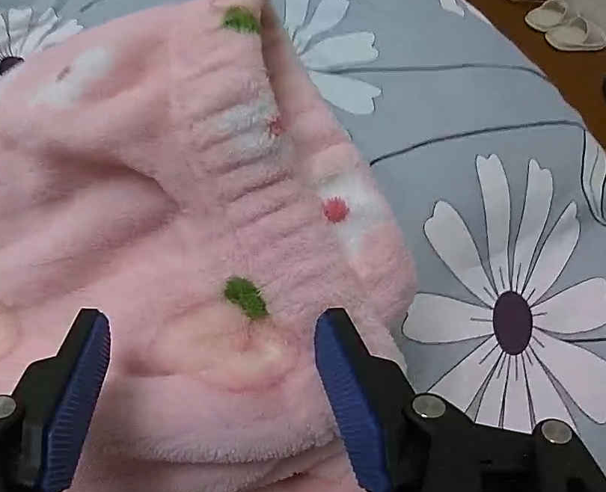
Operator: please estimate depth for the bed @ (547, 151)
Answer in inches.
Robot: I'd estimate 10.8 in.
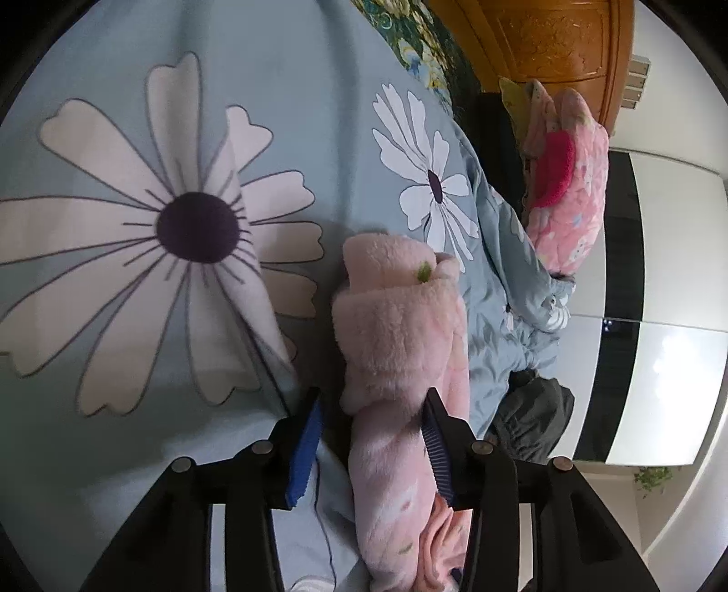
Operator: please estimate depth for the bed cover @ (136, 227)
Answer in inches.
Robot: I'd estimate 2.6 in.
